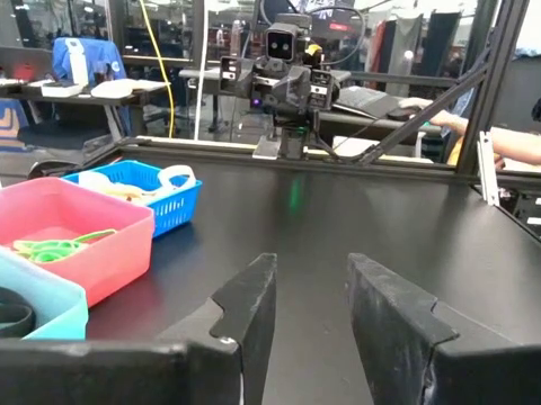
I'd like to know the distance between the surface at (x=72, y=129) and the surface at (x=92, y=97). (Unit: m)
about 0.772m
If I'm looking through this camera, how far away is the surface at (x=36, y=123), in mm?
about 2679mm
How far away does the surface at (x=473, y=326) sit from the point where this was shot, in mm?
about 62mm
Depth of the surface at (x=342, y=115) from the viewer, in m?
about 1.006m
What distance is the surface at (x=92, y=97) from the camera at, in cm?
about 192.3cm
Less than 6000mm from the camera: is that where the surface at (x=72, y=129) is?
yep
